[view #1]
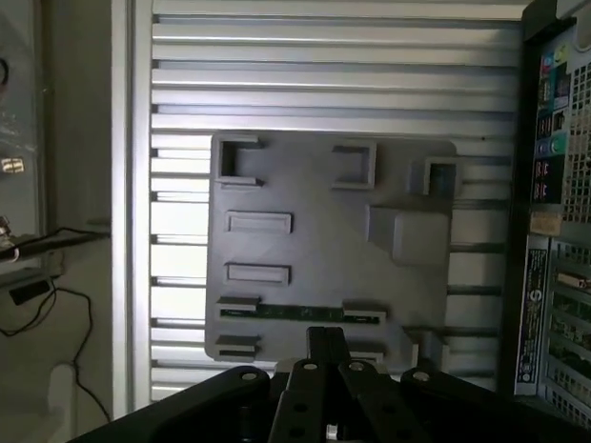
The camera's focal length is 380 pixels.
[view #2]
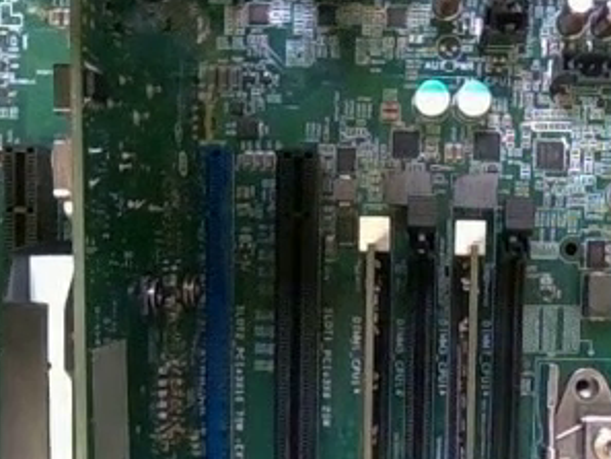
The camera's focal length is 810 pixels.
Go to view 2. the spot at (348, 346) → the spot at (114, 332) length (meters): 0.069
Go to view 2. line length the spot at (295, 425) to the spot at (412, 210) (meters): 0.058
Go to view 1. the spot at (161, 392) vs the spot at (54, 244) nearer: spot at (161, 392)
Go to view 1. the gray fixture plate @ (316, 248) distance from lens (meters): 0.335
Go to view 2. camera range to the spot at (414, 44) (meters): 0.190
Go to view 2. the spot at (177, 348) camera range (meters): 0.163
